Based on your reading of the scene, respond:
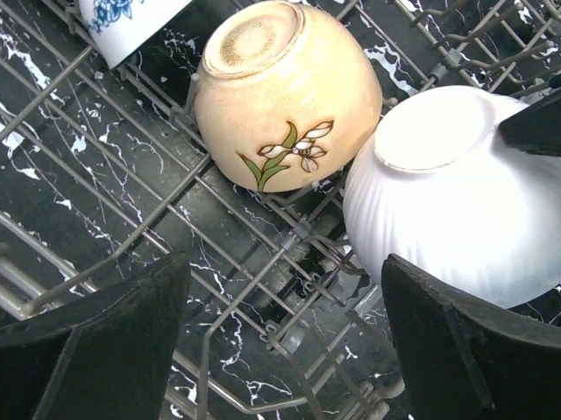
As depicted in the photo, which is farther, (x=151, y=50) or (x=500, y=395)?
(x=151, y=50)

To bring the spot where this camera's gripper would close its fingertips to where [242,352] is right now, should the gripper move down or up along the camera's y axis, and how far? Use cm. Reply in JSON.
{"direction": "down", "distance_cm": 10.1}

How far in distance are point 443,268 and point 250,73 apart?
0.414 ft

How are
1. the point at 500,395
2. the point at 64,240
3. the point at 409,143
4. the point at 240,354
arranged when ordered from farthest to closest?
the point at 240,354
the point at 64,240
the point at 409,143
the point at 500,395

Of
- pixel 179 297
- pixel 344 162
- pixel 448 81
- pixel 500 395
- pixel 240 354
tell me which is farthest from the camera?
pixel 448 81

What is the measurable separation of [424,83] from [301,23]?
195mm

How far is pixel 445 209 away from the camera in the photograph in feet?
0.500

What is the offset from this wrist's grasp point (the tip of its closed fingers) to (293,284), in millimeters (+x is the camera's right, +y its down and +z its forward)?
(10, 46, 178)

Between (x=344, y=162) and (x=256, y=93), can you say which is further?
(x=344, y=162)

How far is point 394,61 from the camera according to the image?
0.340m

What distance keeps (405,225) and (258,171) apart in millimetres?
87

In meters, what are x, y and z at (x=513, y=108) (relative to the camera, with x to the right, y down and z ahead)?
(0.100, -0.043, 0.159)

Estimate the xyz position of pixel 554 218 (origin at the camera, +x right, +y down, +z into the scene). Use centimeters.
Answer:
(10.6, 0.3, 14.3)

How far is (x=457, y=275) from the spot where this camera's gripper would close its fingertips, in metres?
0.072

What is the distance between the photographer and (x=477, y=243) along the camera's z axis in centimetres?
14.8

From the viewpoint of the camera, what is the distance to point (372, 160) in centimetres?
18.4

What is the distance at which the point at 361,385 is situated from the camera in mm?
340

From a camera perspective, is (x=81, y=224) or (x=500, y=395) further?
(x=81, y=224)

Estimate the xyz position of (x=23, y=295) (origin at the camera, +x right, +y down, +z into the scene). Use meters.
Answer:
(-0.196, 0.065, 0.290)

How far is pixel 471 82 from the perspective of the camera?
35.4 centimetres

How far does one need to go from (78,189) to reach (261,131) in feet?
0.593

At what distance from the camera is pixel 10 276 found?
0.288 m

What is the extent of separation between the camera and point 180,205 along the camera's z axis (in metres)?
0.310

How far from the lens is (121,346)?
3.57 inches

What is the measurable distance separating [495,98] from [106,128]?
0.268 meters

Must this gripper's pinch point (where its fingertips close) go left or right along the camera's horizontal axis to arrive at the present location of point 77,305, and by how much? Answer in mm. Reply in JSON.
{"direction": "left", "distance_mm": 50}
